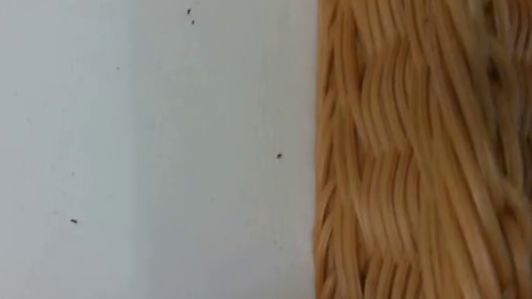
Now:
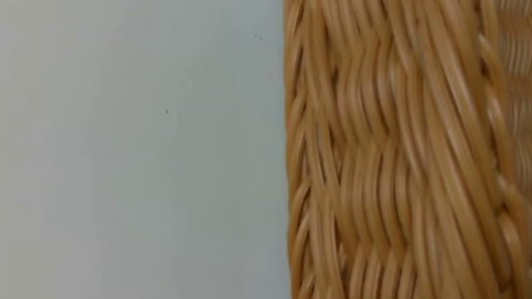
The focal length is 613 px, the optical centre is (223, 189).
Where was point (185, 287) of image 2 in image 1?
out of view
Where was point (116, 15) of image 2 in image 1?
out of view
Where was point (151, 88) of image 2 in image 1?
out of view
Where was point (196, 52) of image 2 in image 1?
out of view
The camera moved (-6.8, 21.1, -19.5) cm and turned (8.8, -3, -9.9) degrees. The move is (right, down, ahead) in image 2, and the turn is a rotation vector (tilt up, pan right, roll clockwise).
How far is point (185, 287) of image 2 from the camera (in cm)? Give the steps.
Match in image 1: out of view, so can't triangulate
Depth by eye ≈ 27.2 cm
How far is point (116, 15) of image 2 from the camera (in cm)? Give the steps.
Match in image 1: out of view, so can't triangulate
Depth by eye ≈ 27.1 cm
